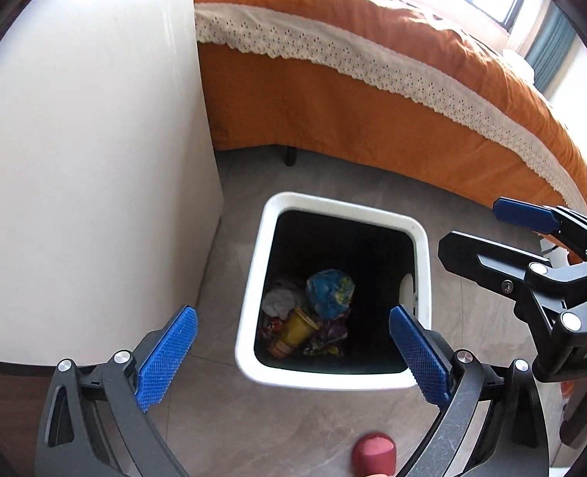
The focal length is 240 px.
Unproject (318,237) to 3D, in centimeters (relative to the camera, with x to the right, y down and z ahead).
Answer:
(3.5, -0.2, 33.4)

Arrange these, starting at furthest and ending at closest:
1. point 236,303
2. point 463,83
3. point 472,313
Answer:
point 472,313 → point 236,303 → point 463,83

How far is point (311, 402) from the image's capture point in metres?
0.425

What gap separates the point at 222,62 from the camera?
315 millimetres

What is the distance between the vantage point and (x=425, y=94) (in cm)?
32.3

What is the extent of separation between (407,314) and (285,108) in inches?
17.58

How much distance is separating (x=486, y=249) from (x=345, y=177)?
65.0 cm

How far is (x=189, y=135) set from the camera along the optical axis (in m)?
0.256

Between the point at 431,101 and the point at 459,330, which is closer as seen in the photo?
the point at 431,101

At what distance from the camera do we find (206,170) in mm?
348

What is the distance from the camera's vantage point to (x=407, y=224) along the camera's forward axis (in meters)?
0.281

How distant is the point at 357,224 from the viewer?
28.8cm

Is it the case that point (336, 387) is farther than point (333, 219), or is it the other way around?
point (333, 219)

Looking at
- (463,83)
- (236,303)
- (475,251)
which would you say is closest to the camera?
(475,251)

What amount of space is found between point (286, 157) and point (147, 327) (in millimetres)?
575

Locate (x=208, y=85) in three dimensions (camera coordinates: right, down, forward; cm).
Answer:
(-15.9, -29.0, 36.0)

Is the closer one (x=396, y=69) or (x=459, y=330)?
(x=396, y=69)

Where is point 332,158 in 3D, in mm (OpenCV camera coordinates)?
(121, -250, 711)

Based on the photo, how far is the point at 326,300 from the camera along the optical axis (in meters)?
0.401

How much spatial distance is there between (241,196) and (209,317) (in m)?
0.319

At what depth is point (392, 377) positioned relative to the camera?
201 millimetres

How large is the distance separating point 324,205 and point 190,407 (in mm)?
493

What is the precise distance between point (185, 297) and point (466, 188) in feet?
2.306
